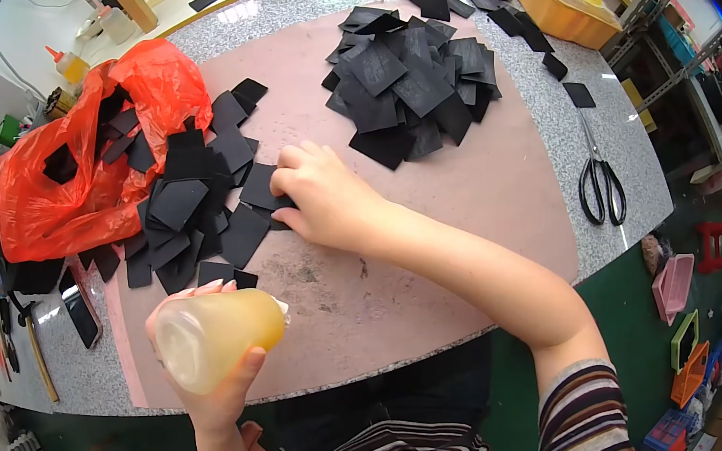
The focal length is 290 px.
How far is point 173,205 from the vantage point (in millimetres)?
295

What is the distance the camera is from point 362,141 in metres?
0.344

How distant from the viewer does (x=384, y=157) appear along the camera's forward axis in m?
0.340

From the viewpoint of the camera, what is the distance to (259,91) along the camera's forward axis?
1.178 ft

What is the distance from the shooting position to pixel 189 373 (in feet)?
0.457

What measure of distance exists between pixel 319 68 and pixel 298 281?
294 mm

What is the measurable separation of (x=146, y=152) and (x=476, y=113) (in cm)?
45.7

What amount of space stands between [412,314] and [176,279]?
11.54 inches

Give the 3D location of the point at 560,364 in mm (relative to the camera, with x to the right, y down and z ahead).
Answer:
(190, 123, 198)

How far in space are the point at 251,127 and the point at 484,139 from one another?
1.017 ft

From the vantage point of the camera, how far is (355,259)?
1.059 feet

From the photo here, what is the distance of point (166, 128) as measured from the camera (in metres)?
0.301

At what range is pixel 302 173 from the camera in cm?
25.2

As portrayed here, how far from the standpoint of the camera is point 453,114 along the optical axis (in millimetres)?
330

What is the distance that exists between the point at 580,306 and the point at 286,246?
328 millimetres

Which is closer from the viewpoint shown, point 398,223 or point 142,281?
point 398,223

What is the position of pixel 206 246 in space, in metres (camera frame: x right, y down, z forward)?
(-0.188, 0.023, 0.317)

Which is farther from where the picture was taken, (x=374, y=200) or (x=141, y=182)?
(x=141, y=182)

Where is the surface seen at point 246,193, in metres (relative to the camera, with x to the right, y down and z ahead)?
(-0.136, -0.040, 0.328)

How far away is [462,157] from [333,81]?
0.198 metres

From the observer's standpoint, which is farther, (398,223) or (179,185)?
(179,185)
